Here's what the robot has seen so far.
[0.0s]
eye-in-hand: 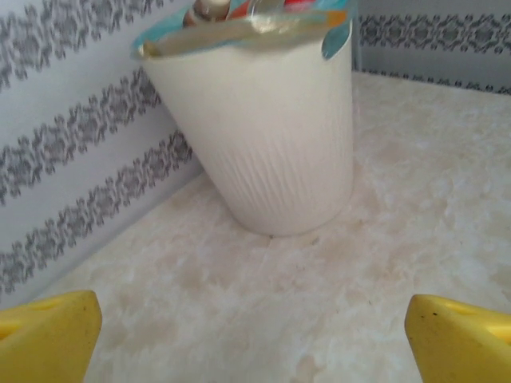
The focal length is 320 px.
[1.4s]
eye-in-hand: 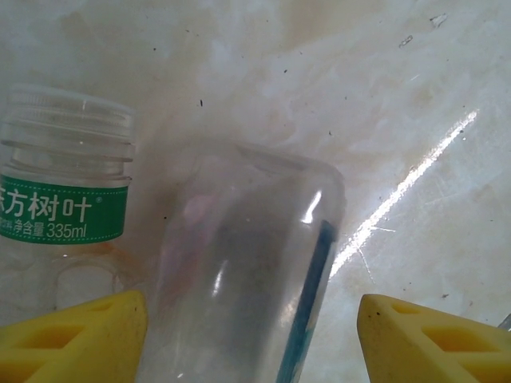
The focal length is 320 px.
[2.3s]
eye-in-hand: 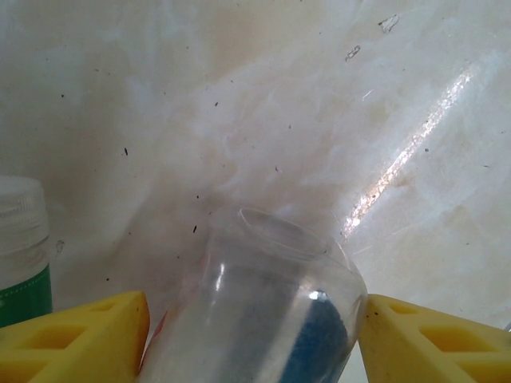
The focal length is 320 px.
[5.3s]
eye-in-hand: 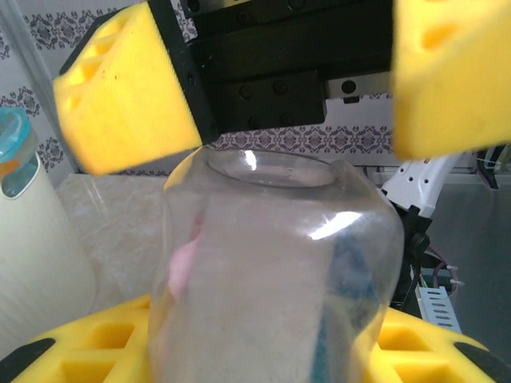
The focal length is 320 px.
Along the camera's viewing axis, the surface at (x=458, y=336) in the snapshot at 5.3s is 0.066 meters out.
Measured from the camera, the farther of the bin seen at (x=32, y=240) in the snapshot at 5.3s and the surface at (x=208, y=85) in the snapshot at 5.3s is the bin seen at (x=32, y=240) in the snapshot at 5.3s.
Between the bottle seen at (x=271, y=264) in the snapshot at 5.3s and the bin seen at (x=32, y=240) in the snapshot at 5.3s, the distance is 0.423 meters.
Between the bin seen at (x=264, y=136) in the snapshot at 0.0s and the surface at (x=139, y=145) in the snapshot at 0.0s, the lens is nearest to the bin seen at (x=264, y=136) in the snapshot at 0.0s.
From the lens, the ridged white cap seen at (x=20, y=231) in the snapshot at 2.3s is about 0.090 meters away.
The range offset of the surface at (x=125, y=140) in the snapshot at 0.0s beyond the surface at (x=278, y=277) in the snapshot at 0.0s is 0.124 meters.
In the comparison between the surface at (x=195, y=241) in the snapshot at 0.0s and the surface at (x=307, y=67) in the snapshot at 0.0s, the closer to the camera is the surface at (x=307, y=67) in the snapshot at 0.0s.
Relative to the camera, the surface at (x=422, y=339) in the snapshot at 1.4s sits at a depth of 0.065 meters.
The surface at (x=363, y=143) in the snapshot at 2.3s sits 0.119 meters from the camera.
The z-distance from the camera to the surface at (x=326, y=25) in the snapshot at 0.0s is 0.271 meters.
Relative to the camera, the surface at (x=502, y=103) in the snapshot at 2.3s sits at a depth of 0.116 meters.
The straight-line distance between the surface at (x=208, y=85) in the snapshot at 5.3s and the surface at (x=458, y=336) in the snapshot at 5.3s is 0.129 meters.
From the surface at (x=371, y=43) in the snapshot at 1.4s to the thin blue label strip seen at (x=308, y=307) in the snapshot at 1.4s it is 0.120 meters.
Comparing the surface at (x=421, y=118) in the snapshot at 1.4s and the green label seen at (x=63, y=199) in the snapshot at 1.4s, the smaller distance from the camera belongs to the green label seen at (x=63, y=199) in the snapshot at 1.4s.
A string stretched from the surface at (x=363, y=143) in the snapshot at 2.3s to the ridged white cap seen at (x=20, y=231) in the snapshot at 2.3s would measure 0.117 meters.
